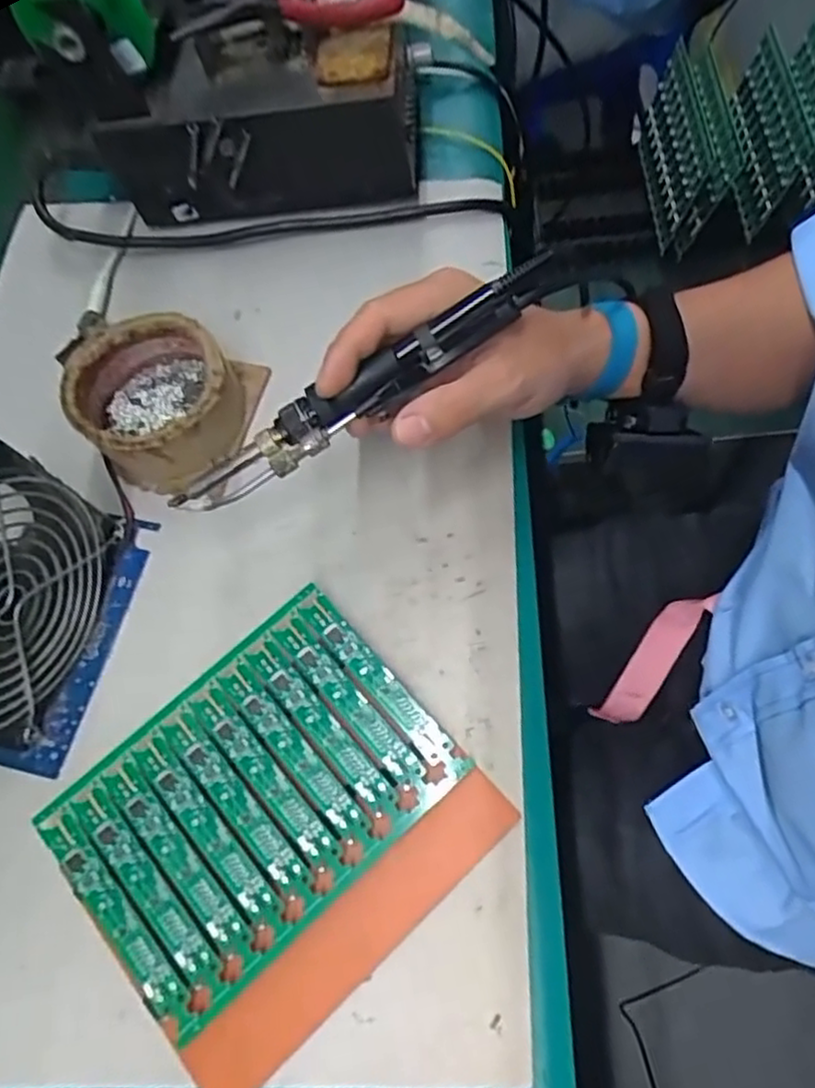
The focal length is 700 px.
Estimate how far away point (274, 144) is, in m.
0.391
